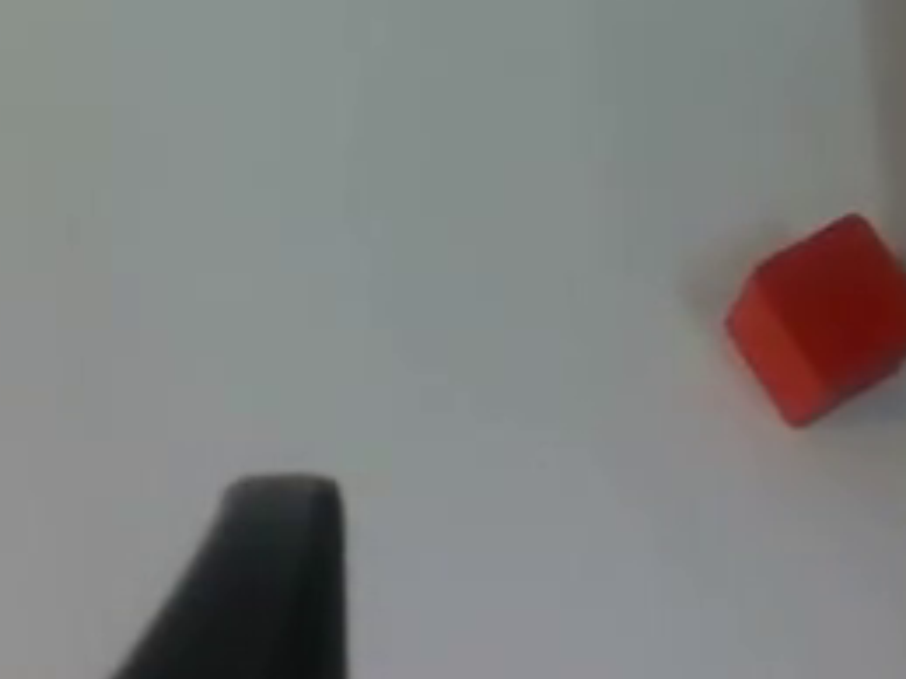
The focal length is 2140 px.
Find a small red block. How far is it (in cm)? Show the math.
Position in the image: (830, 309)
Edges: (754, 366), (902, 267)
Apparent size = √((902 - 754)² + (366 - 267)²) = 178 px
Actual size ≈ 3.7 cm
Distance from the camera = focal length · actual size / apparent size = 2140 · 3.7 / 178 = 44.5 cm
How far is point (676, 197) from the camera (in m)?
0.473
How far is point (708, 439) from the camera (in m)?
0.447
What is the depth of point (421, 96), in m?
0.479
